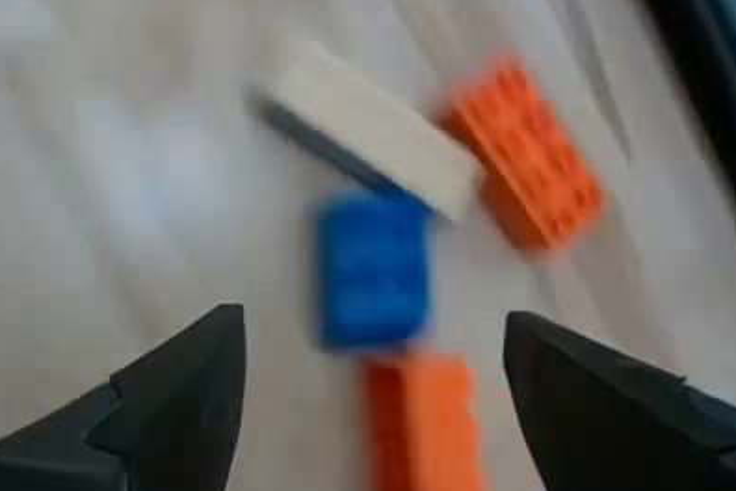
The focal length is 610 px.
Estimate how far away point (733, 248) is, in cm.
25.8
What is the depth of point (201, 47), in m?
0.189
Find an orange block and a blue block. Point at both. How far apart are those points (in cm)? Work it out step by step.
Orange block: at (426, 449), depth ≈ 17.5 cm
Blue block: at (372, 270), depth ≈ 18.5 cm
Offset in the image plane ≈ 5.3 cm
Depth offset = 18.5 − 17.5 = 1.0 cm
Total distance = √(offset in the image plane² + depth offset²) = √(5.3² + 1.0²) = 5.4 cm
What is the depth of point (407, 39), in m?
0.215
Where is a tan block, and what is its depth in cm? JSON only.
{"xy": [370, 129], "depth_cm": 19.0}
